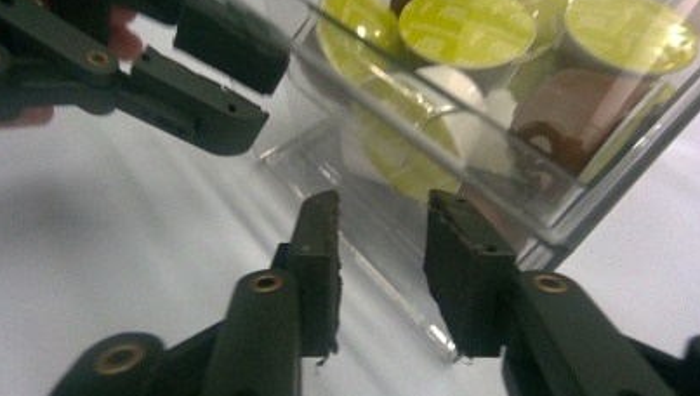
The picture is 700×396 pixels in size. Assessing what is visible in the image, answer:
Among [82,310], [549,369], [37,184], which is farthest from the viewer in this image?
[37,184]

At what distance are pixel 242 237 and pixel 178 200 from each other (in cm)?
4.8

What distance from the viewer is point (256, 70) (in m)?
0.150

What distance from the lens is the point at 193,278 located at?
18.9 cm

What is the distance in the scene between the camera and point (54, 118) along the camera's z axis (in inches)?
10.15

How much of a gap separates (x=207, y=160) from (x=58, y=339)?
0.384 feet

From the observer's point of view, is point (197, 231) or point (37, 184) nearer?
point (197, 231)

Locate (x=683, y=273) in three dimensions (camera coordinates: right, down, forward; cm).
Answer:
(16.4, 3.7, 18.4)

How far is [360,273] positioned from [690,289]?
15.9 cm

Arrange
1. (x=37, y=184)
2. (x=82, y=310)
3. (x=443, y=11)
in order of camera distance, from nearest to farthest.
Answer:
(x=443, y=11), (x=82, y=310), (x=37, y=184)

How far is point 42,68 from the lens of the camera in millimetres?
100

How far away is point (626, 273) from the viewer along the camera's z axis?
0.185 m

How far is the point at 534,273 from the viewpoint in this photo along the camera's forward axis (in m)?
0.074

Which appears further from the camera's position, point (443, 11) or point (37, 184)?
point (37, 184)

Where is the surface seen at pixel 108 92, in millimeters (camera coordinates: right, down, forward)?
(-67, -29, 105)

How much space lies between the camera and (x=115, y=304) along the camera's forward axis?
18.3 centimetres

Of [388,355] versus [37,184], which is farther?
[37,184]

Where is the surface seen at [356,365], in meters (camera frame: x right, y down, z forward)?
(0.003, 0.073, 0.164)

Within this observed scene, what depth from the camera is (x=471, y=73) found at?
14.1 cm

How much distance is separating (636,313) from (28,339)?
0.929 ft

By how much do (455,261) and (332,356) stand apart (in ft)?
0.348

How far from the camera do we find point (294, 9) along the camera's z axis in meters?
0.162

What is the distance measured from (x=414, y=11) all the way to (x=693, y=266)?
0.185 meters
